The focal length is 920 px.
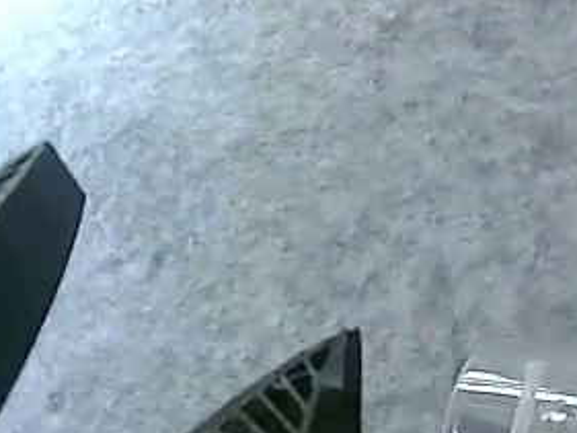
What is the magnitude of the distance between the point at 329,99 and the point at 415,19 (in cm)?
4.2

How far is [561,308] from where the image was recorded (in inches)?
9.19

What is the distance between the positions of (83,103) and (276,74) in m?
0.10

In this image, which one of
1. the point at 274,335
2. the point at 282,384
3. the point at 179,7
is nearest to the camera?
the point at 282,384

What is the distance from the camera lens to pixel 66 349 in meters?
0.33

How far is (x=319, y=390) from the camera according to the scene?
0.12m

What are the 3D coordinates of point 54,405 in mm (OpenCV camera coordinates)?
(-74, 61, 319)

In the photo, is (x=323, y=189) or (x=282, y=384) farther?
(x=323, y=189)

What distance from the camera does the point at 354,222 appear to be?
29.0 cm

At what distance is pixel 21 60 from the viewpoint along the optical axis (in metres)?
0.46

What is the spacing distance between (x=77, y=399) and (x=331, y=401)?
0.21 m

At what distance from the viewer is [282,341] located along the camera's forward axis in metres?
0.28

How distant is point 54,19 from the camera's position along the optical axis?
0.46 m

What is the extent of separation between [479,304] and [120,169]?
6.71 inches

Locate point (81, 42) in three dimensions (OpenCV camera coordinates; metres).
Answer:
(-0.091, -0.078, 0.435)

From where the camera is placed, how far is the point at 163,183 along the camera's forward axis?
35.0 centimetres

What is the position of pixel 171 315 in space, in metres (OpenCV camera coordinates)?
(-0.037, 0.032, 0.312)

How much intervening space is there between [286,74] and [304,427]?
0.24 m

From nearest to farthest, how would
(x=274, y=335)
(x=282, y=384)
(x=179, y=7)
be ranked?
1. (x=282, y=384)
2. (x=274, y=335)
3. (x=179, y=7)

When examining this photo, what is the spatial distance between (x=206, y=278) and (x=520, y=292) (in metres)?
0.11

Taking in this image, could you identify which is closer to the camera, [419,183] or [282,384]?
[282,384]

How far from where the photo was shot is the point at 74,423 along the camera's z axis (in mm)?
309
